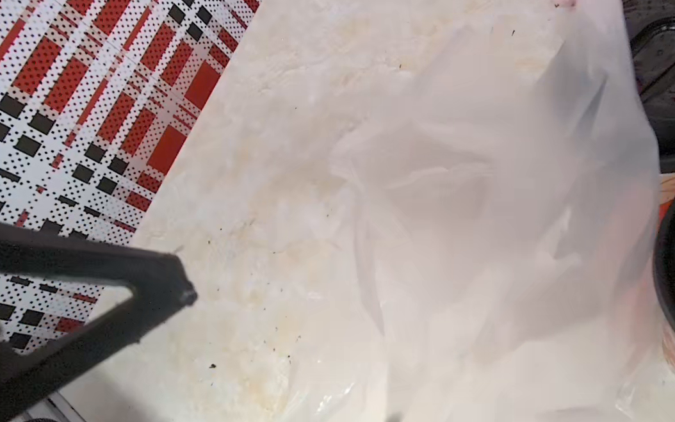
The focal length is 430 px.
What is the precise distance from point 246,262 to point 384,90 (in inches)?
9.47

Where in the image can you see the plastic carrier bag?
[496,196]

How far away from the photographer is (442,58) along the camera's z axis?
0.46m

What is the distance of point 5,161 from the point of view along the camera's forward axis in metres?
0.58

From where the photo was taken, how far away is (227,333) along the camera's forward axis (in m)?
0.48

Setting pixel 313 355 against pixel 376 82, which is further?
pixel 376 82

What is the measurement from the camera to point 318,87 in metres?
0.56

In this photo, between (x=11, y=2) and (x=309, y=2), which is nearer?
(x=11, y=2)

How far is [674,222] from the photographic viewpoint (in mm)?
146

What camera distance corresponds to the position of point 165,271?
0.14 metres

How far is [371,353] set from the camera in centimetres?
38.0

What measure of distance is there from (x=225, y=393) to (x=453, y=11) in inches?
18.10

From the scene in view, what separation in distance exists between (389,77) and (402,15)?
0.285 feet

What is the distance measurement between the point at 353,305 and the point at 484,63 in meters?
0.26

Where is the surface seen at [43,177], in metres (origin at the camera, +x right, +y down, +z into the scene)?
(-0.370, -0.038, 0.611)

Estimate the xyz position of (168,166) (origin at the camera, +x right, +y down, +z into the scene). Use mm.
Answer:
(-261, -64, 731)

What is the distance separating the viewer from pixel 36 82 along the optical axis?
587 millimetres

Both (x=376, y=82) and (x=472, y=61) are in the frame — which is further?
(x=376, y=82)
